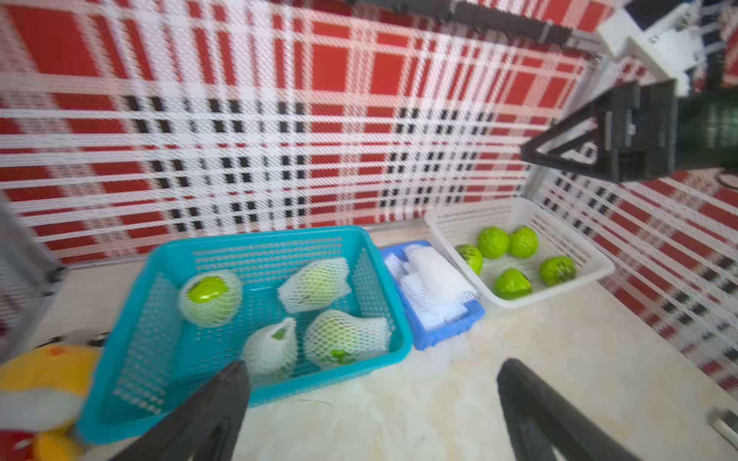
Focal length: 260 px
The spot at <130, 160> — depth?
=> 17.3 in
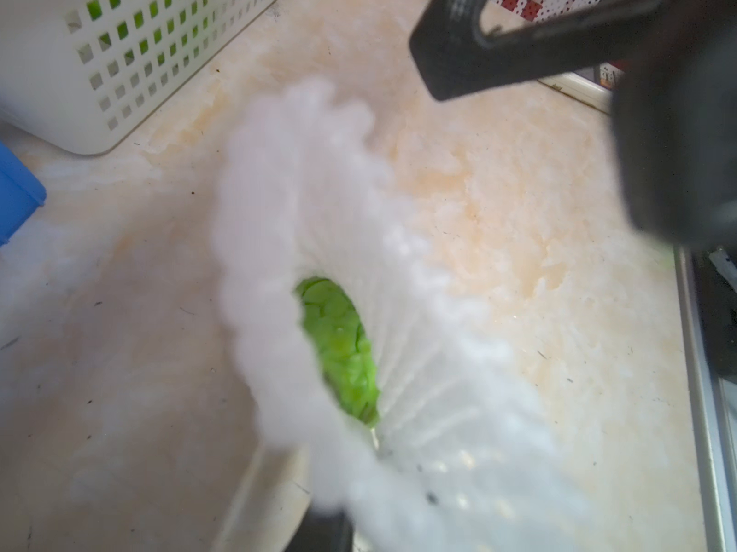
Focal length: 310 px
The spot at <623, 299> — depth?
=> 9.0 in
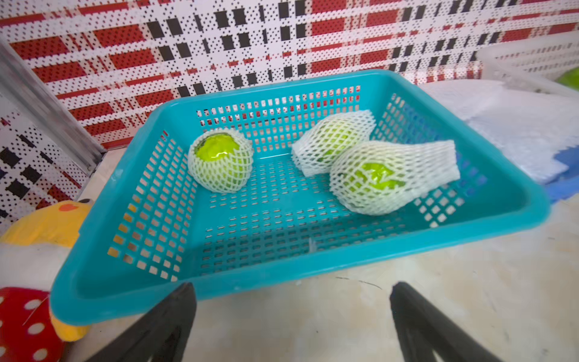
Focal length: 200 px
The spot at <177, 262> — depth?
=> 8.7 in
